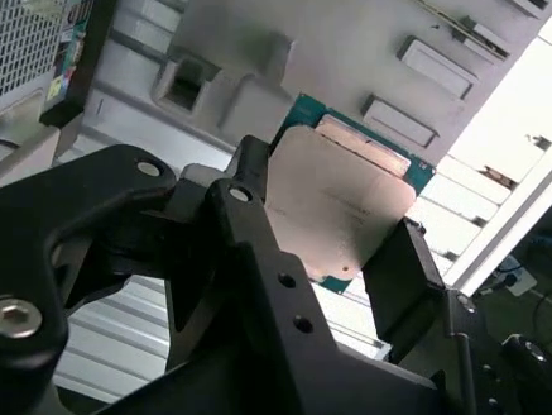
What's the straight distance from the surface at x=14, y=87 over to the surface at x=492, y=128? I'd say 12.8 inches.
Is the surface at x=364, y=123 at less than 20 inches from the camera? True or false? True
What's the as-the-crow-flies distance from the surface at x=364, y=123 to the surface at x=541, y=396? Around 11.4 inches.
